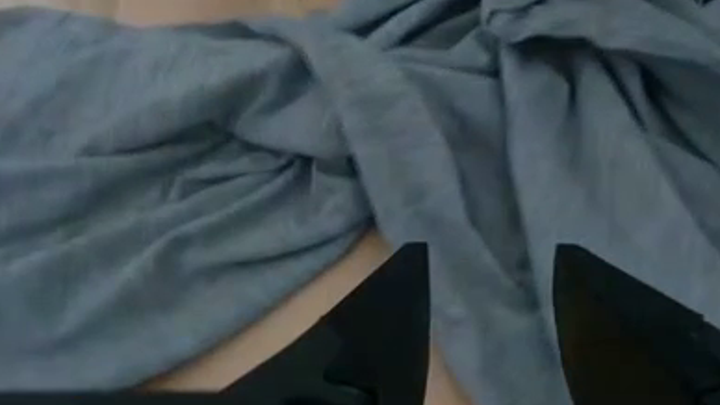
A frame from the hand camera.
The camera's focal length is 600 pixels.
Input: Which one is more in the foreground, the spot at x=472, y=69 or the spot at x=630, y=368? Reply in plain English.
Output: Going with the spot at x=630, y=368.
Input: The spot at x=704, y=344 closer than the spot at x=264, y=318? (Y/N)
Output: Y
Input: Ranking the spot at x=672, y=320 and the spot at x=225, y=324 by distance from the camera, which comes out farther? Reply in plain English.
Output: The spot at x=225, y=324 is further away.
